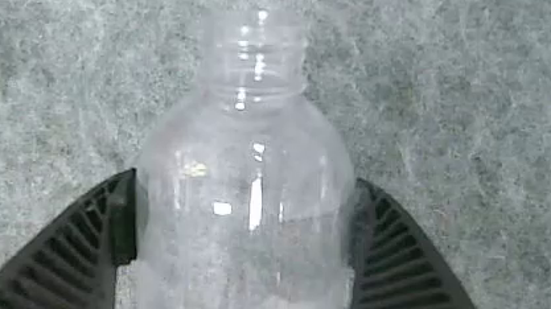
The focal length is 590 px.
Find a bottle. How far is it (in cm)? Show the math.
Location: (245, 169)
Edges: (138, 212), (342, 212)
Apparent span = 342 - 138 = 204 px
Physical span ≈ 4.2 cm
Distance = focal length * physical span / apparent span = 590 * 4.2 / 204 = 12.1 cm
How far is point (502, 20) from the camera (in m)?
0.18
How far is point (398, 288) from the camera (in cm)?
9.5
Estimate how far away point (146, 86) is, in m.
0.18
